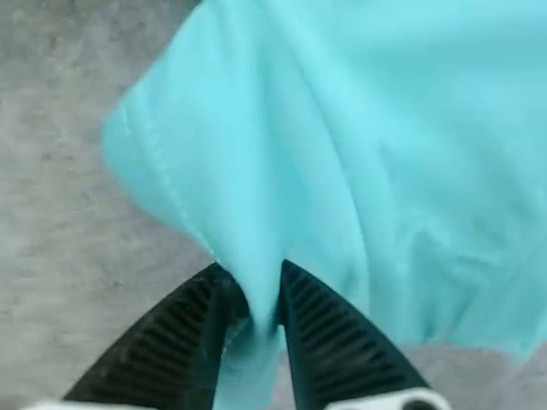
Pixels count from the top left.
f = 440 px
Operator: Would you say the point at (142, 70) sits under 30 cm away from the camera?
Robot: Yes
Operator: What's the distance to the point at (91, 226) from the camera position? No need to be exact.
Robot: 18 cm
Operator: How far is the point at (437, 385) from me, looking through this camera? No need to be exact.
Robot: 21 cm
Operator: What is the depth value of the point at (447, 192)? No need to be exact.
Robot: 16 cm
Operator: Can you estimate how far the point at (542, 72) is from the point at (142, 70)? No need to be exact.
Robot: 13 cm
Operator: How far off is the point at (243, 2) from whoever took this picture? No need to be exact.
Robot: 13 cm
